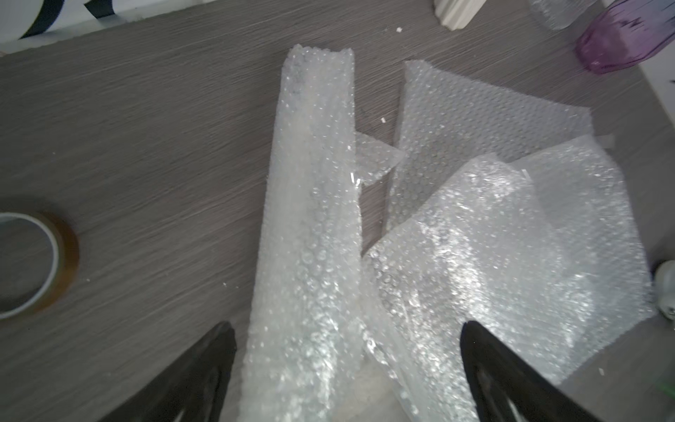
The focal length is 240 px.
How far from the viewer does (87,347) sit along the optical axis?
209 millimetres

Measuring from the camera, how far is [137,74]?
9.92 inches

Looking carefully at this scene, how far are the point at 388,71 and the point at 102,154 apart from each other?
325mm

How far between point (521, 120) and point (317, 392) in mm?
386

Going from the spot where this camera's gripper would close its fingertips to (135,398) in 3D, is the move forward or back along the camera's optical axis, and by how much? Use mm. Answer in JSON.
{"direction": "back", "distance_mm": 36}

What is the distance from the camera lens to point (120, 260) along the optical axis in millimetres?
222

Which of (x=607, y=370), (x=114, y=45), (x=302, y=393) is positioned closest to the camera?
(x=302, y=393)

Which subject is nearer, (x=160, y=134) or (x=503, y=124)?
(x=160, y=134)

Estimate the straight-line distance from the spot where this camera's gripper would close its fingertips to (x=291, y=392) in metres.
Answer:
0.09

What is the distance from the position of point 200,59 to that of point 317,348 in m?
0.30

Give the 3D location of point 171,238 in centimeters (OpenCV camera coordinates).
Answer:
(-17.1, 3.3, 23.3)

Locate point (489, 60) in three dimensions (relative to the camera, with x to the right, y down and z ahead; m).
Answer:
(0.208, -0.190, 0.336)

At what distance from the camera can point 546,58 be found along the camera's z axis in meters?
0.36

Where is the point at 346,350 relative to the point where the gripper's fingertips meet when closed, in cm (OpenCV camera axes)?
(0.2, 5.2, 8.0)

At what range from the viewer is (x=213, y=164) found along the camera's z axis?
9.88 inches

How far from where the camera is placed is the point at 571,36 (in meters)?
0.38

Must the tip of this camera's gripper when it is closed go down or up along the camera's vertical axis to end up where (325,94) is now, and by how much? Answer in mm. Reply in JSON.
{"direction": "up", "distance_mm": 140}

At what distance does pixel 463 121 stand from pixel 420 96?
0.215ft

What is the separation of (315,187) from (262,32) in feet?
0.72

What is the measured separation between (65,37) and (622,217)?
0.70 metres

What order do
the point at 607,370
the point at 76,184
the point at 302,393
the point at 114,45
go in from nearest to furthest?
1. the point at 302,393
2. the point at 76,184
3. the point at 114,45
4. the point at 607,370

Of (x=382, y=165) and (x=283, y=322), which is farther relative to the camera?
(x=382, y=165)

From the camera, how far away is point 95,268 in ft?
0.71

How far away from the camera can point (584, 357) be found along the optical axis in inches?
11.56

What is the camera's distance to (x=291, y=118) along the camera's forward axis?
199 mm

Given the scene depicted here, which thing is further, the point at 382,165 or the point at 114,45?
the point at 114,45

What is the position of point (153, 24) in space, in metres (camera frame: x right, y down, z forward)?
(-0.214, -0.187, 0.264)
